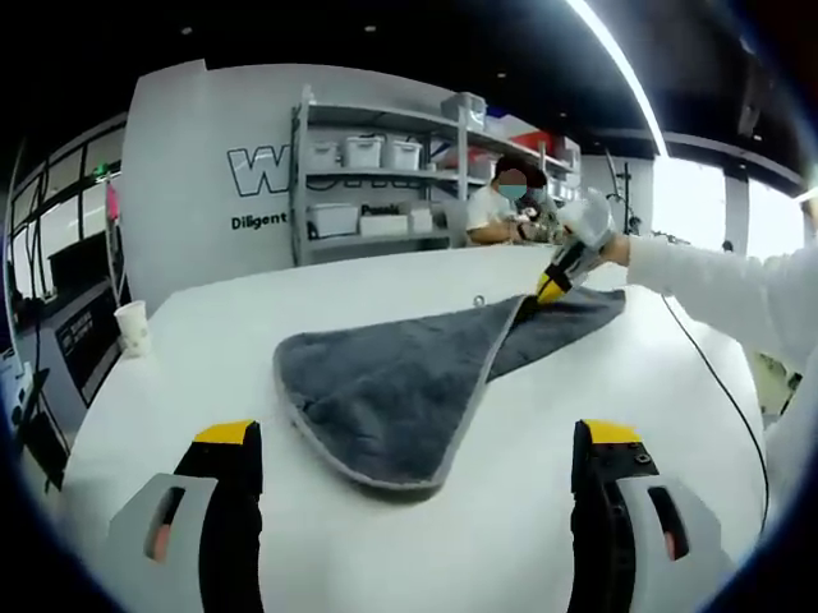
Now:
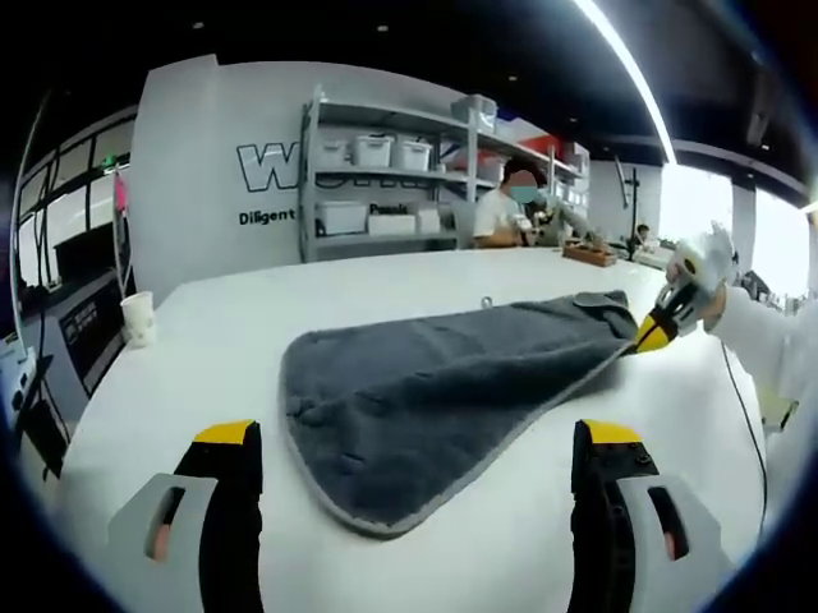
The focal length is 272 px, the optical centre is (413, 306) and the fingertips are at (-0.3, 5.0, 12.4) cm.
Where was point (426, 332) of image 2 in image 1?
[418, 333]
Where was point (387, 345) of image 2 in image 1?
[380, 346]
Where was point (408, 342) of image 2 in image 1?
[400, 343]
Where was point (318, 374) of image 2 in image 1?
[312, 376]
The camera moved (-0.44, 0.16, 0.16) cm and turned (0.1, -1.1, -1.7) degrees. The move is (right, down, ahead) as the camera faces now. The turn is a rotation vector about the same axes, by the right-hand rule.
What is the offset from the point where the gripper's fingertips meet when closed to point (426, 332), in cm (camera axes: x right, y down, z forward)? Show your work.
In image 1: (418, 333)
Lens distortion: small
With the camera's turn undone = (418, 333) rotated by (-0.1, 1.1, 1.7) degrees = (422, 334)
Shift in x = 422 - 426 = -4 px, too small to triangulate
Estimated depth ≈ 38.6 cm
Right of the camera = (x - centre x) × depth / focal length = (426 - 413) × 38.6 / 272 = 1.8 cm
Down from the camera = (y - centre y) × depth / focal length = (332 - 306) × 38.6 / 272 = 3.7 cm
From the fingertips = (right, down, depth) - fingertips = (1.8, 3.7, 38.6) - (-0.3, 5.0, 12.4) = (2.1, -1.3, 26.2) cm
Between the fingers? no
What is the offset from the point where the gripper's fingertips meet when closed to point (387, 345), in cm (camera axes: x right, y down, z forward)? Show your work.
In image 1: (380, 346)
Lens distortion: small
With the camera's turn undone = (380, 346) rotated by (-0.1, 1.1, 1.7) degrees = (384, 345)
Shift in x = 384 - 387 = -3 px, too small to triangulate
Estimated depth ≈ 34.9 cm
Right of the camera = (x - centre x) × depth / focal length = (387 - 413) × 34.9 / 272 = -3.3 cm
Down from the camera = (y - centre y) × depth / focal length = (345 - 306) × 34.9 / 272 = 5.0 cm
From the fingertips = (right, down, depth) - fingertips = (-3.3, 5.0, 34.9) - (-0.3, 5.0, 12.4) = (-3.0, 0.0, 22.5) cm
Between the fingers? no
